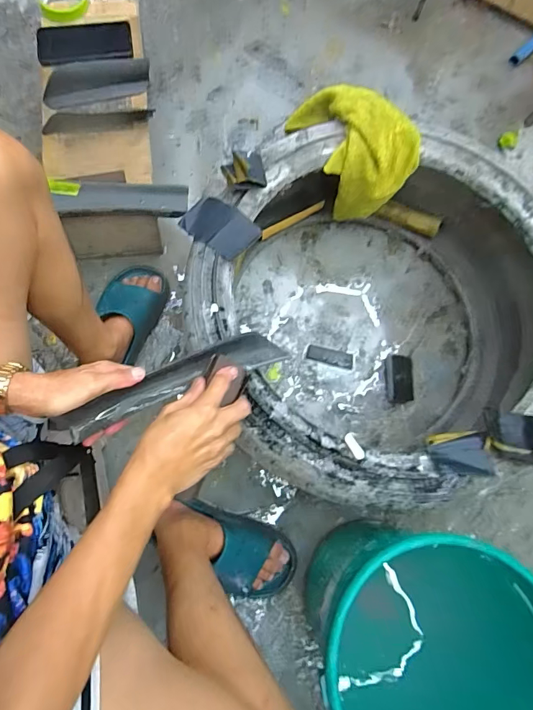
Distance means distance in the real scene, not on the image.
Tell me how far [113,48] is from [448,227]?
2.274 feet

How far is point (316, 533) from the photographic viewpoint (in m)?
0.748

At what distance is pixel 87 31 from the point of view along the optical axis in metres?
0.664

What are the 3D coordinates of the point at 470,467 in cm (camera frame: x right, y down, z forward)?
(24.4, 13.7, 55.6)

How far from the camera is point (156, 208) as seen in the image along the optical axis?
63.3cm

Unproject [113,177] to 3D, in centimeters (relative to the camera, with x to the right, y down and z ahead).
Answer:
(-25.4, -29.0, 62.7)

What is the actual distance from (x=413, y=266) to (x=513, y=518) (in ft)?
1.600

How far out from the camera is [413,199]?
0.851 m

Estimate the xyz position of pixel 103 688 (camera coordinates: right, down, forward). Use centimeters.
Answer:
(-14.2, 27.9, 34.3)

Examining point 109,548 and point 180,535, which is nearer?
point 109,548

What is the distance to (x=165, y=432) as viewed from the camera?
40.1 cm

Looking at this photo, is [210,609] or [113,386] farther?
[210,609]

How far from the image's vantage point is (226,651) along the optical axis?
1.343ft

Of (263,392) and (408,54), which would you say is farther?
(408,54)

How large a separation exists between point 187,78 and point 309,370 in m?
0.710

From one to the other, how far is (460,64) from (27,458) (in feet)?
3.800

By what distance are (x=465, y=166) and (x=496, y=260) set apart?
0.702ft

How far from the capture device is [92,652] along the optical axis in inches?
12.01

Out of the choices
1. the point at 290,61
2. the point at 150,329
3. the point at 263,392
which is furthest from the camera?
the point at 290,61

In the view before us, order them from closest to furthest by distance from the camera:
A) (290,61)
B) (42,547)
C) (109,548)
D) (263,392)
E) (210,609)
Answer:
(109,548), (42,547), (210,609), (263,392), (290,61)

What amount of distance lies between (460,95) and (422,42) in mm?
154

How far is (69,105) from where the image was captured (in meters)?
0.635

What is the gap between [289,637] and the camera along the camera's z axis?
0.678 meters
